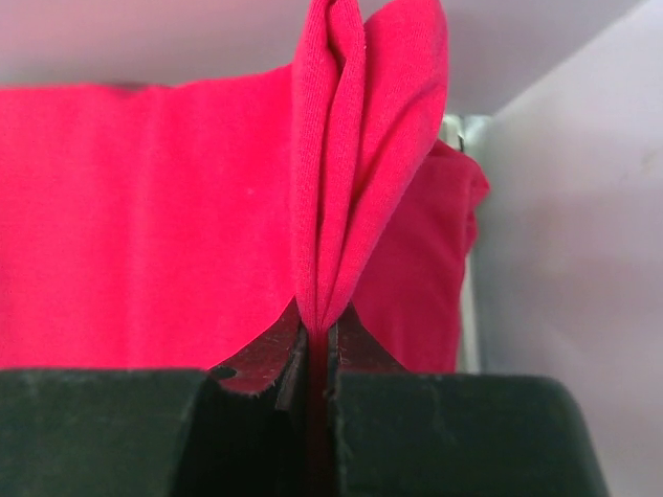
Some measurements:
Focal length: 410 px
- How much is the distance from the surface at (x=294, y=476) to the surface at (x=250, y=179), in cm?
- 15.7 centimeters
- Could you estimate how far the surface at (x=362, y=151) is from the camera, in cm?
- 11.7 centimeters
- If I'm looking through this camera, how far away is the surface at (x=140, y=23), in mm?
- 161 millimeters
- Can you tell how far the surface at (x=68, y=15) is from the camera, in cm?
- 15.6 centimeters
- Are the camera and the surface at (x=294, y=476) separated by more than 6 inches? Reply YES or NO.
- NO
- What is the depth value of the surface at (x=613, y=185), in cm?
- 17.6 centimeters
